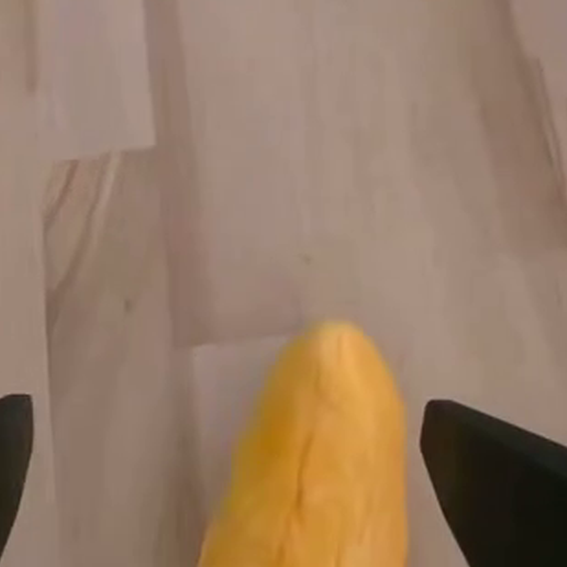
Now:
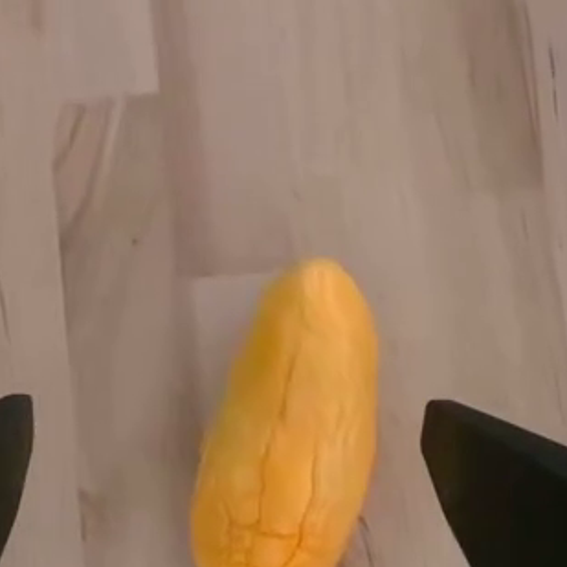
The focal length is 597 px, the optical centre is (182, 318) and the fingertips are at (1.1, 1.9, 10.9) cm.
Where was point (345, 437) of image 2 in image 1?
[373, 533]
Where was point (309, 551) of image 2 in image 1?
out of view
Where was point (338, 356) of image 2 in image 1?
[362, 435]
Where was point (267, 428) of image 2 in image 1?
[281, 523]
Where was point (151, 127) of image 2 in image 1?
[147, 187]
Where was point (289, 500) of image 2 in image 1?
out of view
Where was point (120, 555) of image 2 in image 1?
out of view
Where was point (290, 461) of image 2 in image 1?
[309, 563]
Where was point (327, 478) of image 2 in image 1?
out of view
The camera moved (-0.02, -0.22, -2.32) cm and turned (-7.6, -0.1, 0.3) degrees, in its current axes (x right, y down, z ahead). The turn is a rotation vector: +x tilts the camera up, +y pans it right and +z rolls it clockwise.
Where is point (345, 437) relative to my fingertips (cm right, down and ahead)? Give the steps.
In image 1: (373, 533)
Lens distortion: small
With the camera's turn undone = (373, 533) rotated by (7.6, 0.1, -0.3) degrees = (368, 446)
Disparity in x = 368 - 345 = 23 px
Pixels from centre = 368 - 182 = 186 px
Depth = (focal length * move right - pixels from centre * move ahead) / disparity = (597 * (-0.02) - 186 * (-2.32)) / 23 = (-11.94 - (-431.52)) / 23 = 419.58 / 23 = 18.2 cm
Right of the camera = (x - centre x) * depth / focal length = (345 - 182) * 18.2 / 597 = 5.0 cm
Down from the camera = (y - centre y) * depth / focal length = (437 - 318) * 18.2 / 597 = 3.6 cm
Offset = (right, down, depth) - fingertips = (5.0, 3.6, 18.2) - (1.1, 1.9, 10.9) = (3.9, 1.7, 7.3) cm
Would closing now pinch that exact spot? no
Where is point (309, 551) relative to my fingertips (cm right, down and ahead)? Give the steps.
In image 1: out of view, so can't triangulate
Depth ~ 17.1 cm
Right of the camera = (x - centre x) * depth / focal length = (309 - 182) * 17.1 / 597 = 3.6 cm
Down from the camera = (y - centre y) * depth / focal length = (551 - 318) * 17.1 / 597 = 6.7 cm
Offset = (right, down, depth) - fingertips = (3.6, 6.7, 17.1) - (1.1, 1.9, 10.9) = (2.5, 4.8, 6.2) cm
Would closing now pinch that exact spot? no
